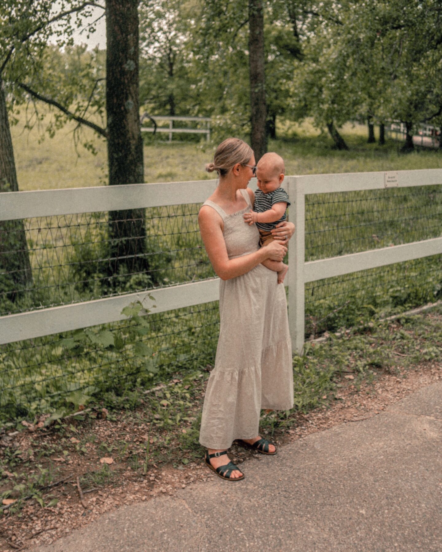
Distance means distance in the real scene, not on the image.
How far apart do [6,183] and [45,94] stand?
227 centimetres

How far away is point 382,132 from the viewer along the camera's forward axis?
2992 centimetres

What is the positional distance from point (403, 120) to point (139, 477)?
64.7ft

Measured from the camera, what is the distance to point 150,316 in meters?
5.38

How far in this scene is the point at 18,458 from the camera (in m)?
3.56

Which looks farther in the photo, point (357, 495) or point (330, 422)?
point (330, 422)

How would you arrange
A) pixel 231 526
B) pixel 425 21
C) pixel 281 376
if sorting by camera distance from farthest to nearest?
1. pixel 425 21
2. pixel 281 376
3. pixel 231 526

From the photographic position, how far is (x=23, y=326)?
3.75m

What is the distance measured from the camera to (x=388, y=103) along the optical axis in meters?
16.0

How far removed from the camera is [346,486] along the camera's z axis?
3.26 m

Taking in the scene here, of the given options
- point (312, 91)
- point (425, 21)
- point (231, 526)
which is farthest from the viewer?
point (312, 91)

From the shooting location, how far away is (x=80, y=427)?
3945 mm

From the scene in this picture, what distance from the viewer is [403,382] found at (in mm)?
4734

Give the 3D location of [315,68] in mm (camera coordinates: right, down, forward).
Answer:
(2935, -6467, 17906)

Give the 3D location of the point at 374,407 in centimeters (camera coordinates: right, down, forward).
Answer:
(115, 99, 432)

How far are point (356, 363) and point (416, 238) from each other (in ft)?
7.43

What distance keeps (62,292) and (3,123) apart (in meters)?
2.23

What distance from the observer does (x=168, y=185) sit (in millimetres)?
4230

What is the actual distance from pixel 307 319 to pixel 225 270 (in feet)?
8.87

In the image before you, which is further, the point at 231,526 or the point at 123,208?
the point at 123,208

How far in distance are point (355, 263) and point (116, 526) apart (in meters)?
3.47

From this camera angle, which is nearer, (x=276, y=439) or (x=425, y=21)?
(x=276, y=439)

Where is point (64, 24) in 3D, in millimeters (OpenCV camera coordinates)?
(-1908, -3065, 7023)
